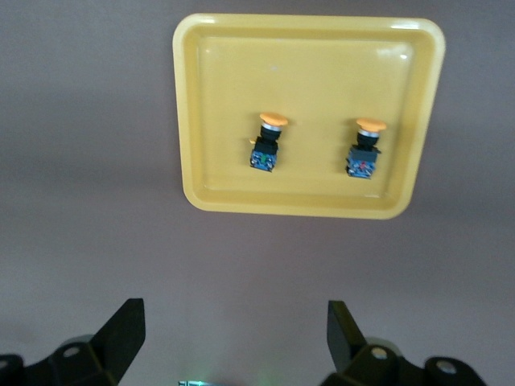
- Depth of the yellow tray from the viewer?
- It's 469 mm away.
- Looking at the yellow tray, how wide is it?
- Just about 336 mm.
